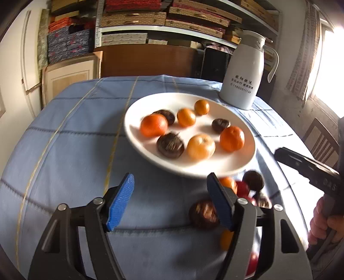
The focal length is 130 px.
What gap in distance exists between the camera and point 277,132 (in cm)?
34.6

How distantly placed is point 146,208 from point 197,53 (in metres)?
1.218

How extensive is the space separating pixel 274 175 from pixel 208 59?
107.9 centimetres

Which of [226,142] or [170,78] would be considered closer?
[226,142]

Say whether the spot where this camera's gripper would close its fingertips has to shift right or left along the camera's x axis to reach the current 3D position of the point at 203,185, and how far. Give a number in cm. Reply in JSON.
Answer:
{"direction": "right", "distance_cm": 4.8}

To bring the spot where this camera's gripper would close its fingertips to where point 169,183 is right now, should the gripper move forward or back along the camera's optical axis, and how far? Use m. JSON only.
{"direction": "forward", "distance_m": 0.048}

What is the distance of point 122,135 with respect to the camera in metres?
0.237

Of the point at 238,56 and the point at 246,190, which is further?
the point at 238,56

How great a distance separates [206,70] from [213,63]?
4.08 inches

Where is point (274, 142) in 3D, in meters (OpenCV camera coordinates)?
(0.304, 0.002, 0.296)

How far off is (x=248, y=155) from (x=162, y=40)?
3.915 feet

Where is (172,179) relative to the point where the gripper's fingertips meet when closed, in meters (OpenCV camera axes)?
(0.004, 0.018, 0.053)

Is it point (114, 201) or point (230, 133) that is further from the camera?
point (230, 133)

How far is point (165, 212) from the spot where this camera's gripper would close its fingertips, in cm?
5.4

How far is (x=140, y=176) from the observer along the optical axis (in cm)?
18.0

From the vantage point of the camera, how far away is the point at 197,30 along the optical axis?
81.8cm

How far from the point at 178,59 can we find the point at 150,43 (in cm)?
28.7

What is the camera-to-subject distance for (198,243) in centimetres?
11.9

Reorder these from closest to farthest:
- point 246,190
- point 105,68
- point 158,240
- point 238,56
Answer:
point 158,240 → point 246,190 → point 238,56 → point 105,68

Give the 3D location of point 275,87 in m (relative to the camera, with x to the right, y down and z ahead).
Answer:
(1.249, -0.644, 1.098)

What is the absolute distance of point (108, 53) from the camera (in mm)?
833

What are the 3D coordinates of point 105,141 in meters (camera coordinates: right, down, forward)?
(-0.117, 0.000, 0.219)

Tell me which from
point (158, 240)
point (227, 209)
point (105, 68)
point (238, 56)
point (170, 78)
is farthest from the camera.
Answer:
point (105, 68)

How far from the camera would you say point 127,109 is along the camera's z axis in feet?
1.004

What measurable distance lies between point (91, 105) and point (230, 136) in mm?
342

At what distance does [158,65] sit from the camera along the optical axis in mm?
988

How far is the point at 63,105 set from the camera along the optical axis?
0.956 feet
